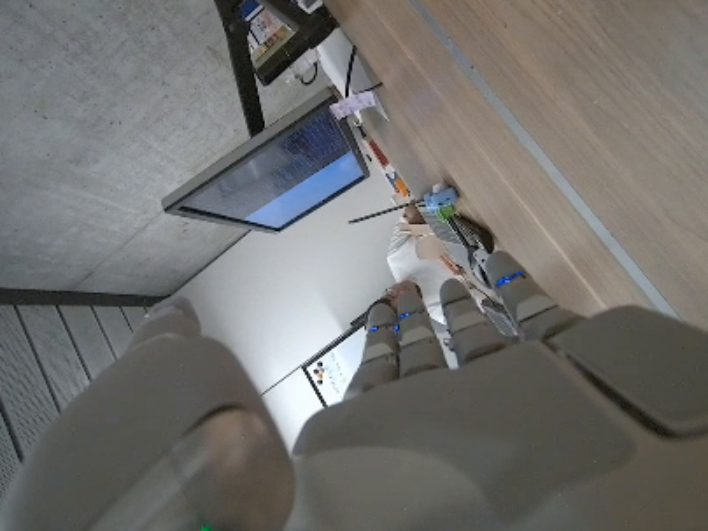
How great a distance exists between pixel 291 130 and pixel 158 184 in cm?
123.4

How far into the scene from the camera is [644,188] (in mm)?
247

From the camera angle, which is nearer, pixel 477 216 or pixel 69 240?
pixel 477 216

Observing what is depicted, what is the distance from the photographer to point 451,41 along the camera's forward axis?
35.3 centimetres

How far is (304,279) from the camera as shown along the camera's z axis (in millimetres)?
2433

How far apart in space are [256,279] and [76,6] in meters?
1.694

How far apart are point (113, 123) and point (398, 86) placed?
1144 mm

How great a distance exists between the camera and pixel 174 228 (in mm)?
2012

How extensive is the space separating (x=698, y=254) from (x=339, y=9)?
1.895 ft

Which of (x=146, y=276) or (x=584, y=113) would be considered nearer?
(x=584, y=113)

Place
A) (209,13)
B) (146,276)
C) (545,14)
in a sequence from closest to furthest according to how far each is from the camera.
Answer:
(545,14) < (209,13) < (146,276)

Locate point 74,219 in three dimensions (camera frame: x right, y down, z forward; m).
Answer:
(-1.145, -0.171, 1.521)

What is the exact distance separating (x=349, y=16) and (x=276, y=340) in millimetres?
2041

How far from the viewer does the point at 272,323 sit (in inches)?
95.74

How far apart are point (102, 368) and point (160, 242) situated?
64.2 centimetres

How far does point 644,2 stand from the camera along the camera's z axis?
0.581 feet

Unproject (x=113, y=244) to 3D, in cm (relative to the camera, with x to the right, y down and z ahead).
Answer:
(-115.8, -9.2, 179.2)

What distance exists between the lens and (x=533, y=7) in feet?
0.780

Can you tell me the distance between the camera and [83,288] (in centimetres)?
193.0

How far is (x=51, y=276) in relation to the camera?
1.700 meters

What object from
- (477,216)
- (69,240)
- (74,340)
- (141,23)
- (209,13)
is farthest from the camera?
(74,340)

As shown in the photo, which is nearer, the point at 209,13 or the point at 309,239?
the point at 209,13

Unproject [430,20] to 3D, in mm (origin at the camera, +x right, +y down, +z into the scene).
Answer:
(68, -207, 366)
